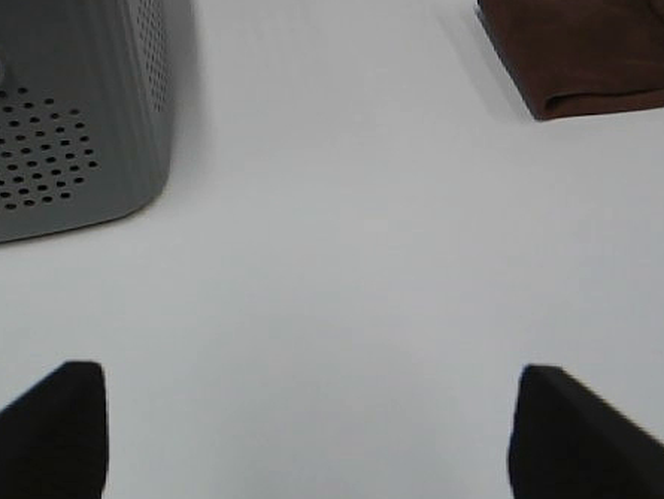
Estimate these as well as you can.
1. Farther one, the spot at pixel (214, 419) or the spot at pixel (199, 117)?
the spot at pixel (199, 117)
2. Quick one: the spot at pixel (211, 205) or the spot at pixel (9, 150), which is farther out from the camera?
the spot at pixel (211, 205)
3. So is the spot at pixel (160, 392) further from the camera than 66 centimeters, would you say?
no
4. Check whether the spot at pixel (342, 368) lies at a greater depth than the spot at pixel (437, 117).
no
